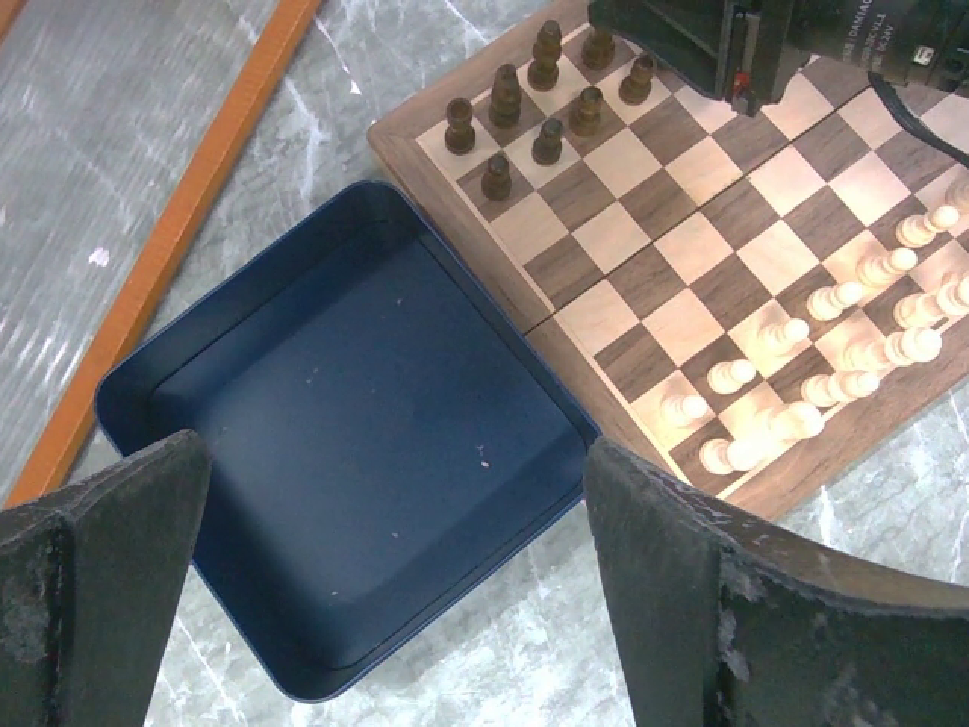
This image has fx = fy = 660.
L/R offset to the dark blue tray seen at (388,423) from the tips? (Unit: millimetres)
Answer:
Left: 12 millimeters
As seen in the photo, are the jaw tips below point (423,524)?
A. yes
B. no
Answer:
B. no
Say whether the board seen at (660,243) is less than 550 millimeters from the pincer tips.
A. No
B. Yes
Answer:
B. Yes
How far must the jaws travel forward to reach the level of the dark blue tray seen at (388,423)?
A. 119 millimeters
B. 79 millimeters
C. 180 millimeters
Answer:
A. 119 millimeters
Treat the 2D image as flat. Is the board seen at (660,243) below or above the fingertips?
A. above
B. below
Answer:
A. above
